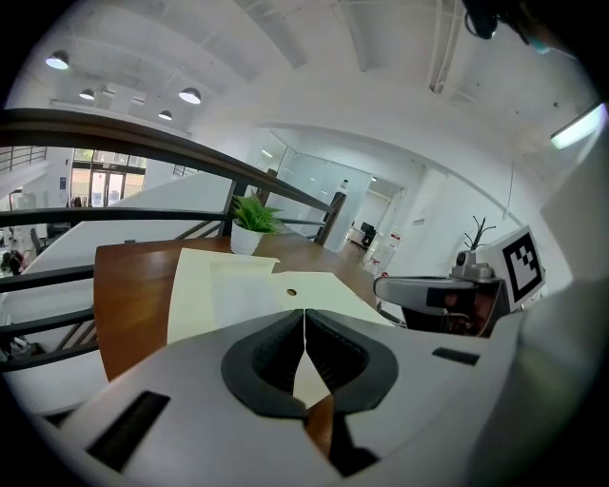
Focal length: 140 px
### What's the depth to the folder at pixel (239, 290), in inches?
11.6

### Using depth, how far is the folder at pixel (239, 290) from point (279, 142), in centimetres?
451.6

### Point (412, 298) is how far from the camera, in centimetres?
11.7

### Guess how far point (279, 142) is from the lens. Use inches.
142.9

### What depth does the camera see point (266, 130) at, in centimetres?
286.4

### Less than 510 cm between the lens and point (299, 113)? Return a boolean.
true

